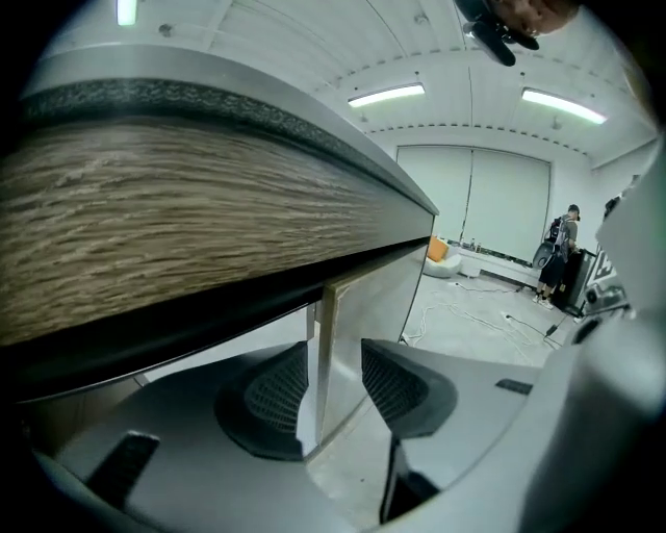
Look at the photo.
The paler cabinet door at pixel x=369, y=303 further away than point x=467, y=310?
no

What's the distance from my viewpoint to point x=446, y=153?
approx. 248.0 cm

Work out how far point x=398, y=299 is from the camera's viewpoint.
approx. 25.7 cm

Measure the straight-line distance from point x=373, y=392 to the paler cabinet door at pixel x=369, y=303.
approx. 8.6 cm

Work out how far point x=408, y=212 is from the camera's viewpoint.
approx. 17.4 cm

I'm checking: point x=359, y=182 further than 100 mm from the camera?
no

